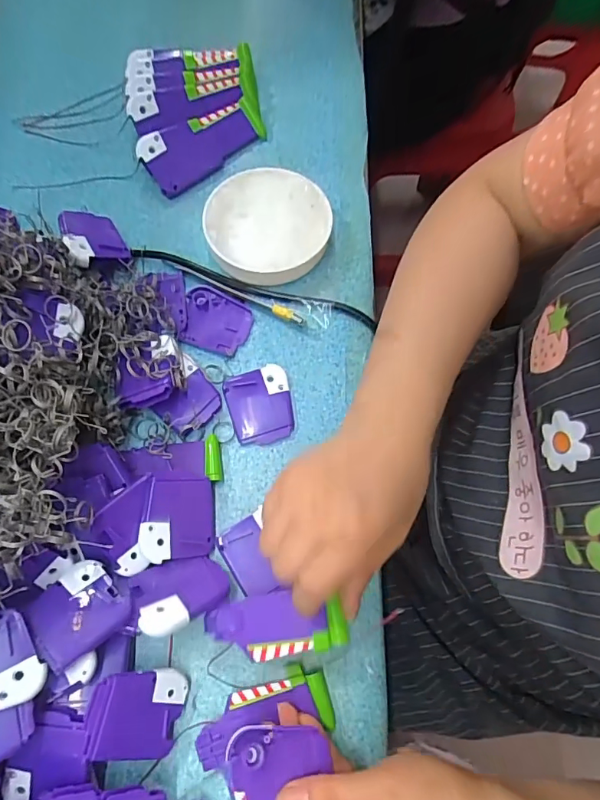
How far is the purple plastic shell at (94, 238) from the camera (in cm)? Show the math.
Edges: (59, 215), (131, 258)
Physical size ~ 7.3 cm
Size in pixels = sqrt((131 - 59)**2 + (258 - 215)**2) = 84 px
Focal length ~ 460 px
Depth = focal length * physical size / size in pixels = 460 * 7.3 / 84 = 40.0 cm
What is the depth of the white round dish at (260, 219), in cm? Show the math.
Edges: (202, 224), (333, 224)
Physical size ~ 11.4 cm
Size in pixels = 333 - 202 = 131 px
Depth = focal length * physical size / size in pixels = 460 * 11.4 / 131 = 40.0 cm
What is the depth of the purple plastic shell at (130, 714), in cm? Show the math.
Edges: (85, 714), (180, 714)
Physical size ~ 6.0 cm
Size in pixels = 180 - 85 = 95 px
Depth = focal length * physical size / size in pixels = 460 * 6.0 / 95 = 29.1 cm
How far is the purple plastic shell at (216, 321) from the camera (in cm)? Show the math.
Edges: (185, 301), (252, 326)
Physical size ~ 6.0 cm
Size in pixels = sqrt((252 - 185)**2 + (326 - 301)**2) = 72 px
Depth = focal length * physical size / size in pixels = 460 * 6.0 / 72 = 38.3 cm
